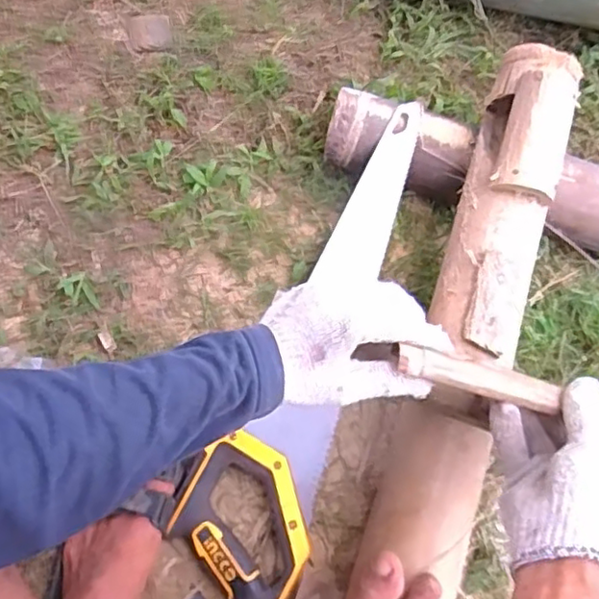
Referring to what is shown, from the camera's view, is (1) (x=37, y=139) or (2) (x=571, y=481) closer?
(2) (x=571, y=481)

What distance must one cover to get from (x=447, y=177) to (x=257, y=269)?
262 mm

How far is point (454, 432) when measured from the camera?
0.612 m

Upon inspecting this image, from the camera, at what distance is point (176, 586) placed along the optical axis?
0.670 m

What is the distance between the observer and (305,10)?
0.927m

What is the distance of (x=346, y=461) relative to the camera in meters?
0.699

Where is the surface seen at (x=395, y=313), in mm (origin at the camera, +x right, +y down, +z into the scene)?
(76, 8, 516)

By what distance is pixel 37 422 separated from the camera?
0.415m

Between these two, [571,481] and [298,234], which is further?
[298,234]

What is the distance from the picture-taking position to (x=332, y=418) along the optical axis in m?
0.676

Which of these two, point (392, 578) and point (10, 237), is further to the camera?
point (10, 237)

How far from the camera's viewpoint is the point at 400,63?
0.886 meters

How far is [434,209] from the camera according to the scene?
2.668ft

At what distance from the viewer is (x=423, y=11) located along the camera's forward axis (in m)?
0.904

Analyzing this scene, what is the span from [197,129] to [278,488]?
481 millimetres

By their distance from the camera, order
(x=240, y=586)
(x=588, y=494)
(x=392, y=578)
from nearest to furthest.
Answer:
(x=588, y=494) < (x=392, y=578) < (x=240, y=586)

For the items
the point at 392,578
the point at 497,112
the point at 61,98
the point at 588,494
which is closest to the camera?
the point at 588,494

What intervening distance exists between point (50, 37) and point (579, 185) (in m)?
0.771

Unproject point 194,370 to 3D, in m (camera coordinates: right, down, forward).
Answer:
(-0.081, 0.050, 0.478)

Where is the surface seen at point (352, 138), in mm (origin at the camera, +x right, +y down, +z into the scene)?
(65, -204, 755)

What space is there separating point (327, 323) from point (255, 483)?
0.275 m

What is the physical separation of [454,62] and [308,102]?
0.232 meters

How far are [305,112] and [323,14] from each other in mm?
195
